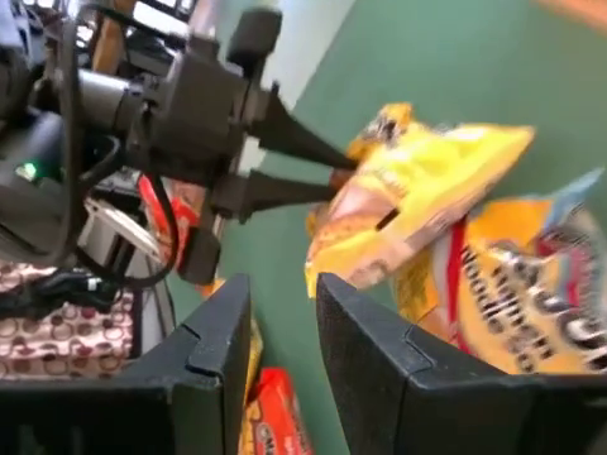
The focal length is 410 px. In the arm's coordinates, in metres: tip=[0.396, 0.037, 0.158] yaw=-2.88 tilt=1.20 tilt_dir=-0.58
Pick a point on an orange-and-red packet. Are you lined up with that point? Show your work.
Orange-and-red packet: pixel (534, 302)
Spot straight below the gripper: (517, 331)
Offset right in the image ≈ 0.008 m
Offset up in the image ≈ 0.009 m
Image right, in the arm's axes = (cos(yaw), sin(yaw)) = (cos(-2.88), sin(-2.88)) = (-0.966, -0.259)
Image up, in the arm's axes = (-sin(yaw), cos(yaw)) = (0.259, -0.966)
Move = offset right × image right + offset up × image up = 0.008 × (-0.966, -0.259) + 0.009 × (0.259, -0.966) = (-0.005, -0.011) m
Goal = tip + move = (0.396, 0.037) + (-0.005, -0.011) = (0.391, 0.026) m
Length of the move = √((-0.005)² + (-0.011)²) = 0.012 m
Lined up (within 0.02 m)? 0.012 < 0.02, so yes
